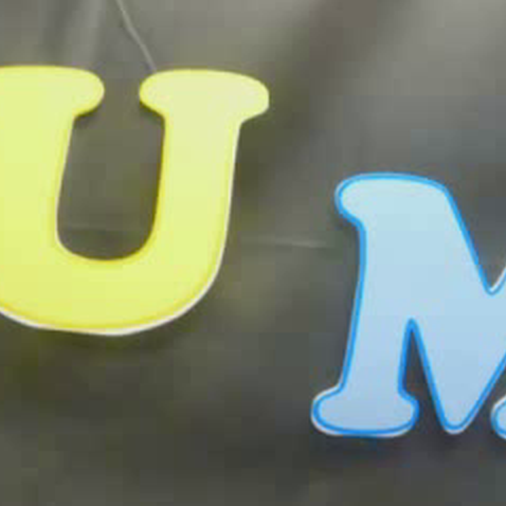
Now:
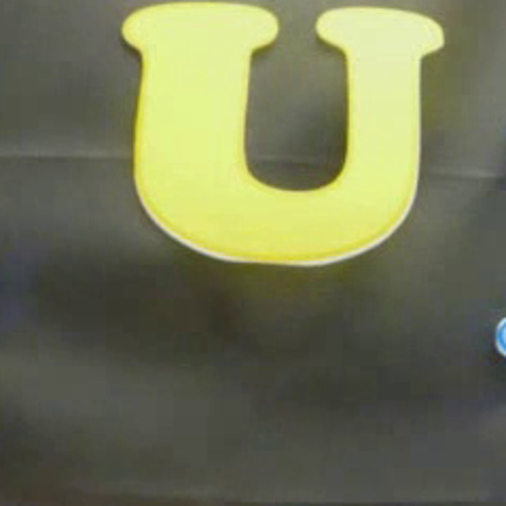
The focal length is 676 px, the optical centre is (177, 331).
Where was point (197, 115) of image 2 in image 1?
[16, 181]
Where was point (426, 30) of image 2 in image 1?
[252, 93]
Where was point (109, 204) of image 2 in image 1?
out of view
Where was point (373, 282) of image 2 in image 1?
[191, 350]
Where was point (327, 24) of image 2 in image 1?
[150, 88]
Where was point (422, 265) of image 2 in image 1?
[246, 334]
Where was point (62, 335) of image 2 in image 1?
out of view
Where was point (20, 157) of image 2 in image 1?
out of view
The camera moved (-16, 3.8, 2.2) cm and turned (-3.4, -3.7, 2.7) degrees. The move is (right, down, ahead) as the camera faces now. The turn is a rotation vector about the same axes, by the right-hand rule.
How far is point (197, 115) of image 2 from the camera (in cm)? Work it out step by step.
Match in image 1: (16, 181)
Lens distortion: too large to triangulate
Estimated depth ~ 68.8 cm
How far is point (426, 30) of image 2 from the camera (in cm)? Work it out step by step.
Match in image 1: (252, 93)
Lens distortion: too large to triangulate
Estimated depth ~ 64.9 cm
